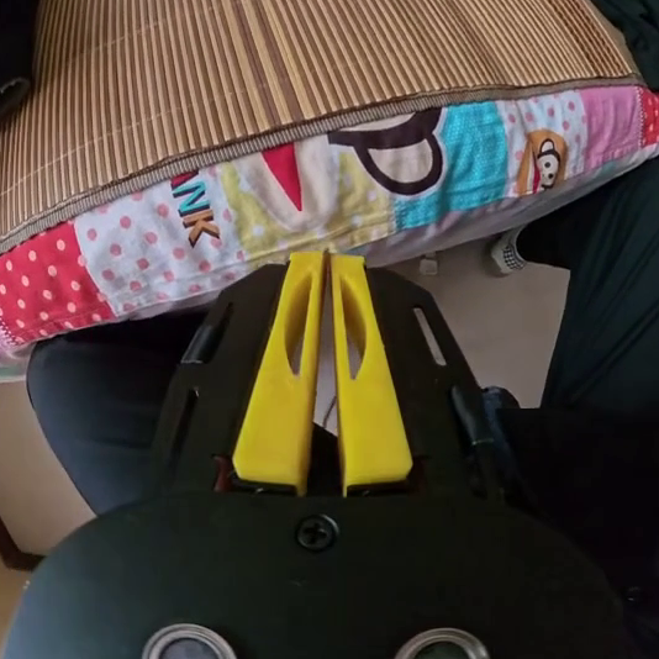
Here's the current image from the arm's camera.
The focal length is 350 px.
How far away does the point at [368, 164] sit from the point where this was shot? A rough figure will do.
About 22 centimeters
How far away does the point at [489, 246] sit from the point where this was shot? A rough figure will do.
About 82 centimeters
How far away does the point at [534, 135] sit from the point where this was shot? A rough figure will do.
About 23 centimeters
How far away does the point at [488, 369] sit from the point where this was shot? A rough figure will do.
About 89 centimeters
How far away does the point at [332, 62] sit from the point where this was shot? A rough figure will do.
About 20 centimeters
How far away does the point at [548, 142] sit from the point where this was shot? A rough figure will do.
About 24 centimeters
